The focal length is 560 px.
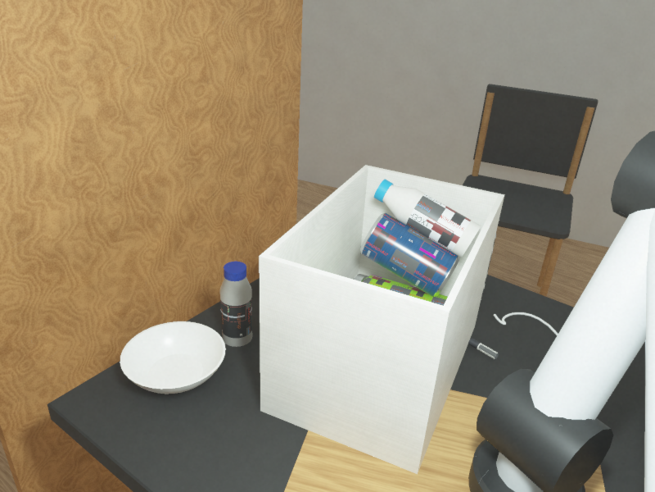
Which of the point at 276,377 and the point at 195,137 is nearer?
the point at 276,377

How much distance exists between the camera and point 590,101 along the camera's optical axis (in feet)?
7.08

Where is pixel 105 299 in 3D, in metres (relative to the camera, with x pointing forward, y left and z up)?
(0.895, 0.353, -0.085)

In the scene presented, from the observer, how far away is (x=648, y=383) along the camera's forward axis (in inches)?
17.05

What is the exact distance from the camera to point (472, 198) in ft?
2.52

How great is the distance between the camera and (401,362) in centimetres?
56.2

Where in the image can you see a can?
(409,254)

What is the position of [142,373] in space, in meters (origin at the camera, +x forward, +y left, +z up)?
(0.723, 0.238, -0.163)

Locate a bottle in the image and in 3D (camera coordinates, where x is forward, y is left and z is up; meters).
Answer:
(428, 216), at (0.738, -0.132, 0.038)

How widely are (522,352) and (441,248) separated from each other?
0.21 meters

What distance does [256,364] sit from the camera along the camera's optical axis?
0.76 metres

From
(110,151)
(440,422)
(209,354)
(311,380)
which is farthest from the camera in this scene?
(110,151)

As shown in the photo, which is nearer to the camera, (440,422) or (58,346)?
(440,422)

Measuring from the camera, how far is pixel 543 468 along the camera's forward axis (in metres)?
0.51

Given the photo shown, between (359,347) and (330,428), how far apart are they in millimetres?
132

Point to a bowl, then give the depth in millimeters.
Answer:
[173,357], 760 millimeters

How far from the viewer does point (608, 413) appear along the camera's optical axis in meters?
0.72

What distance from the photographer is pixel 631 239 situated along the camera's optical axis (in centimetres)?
50.2

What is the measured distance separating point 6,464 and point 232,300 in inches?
50.17

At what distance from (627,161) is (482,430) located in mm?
293
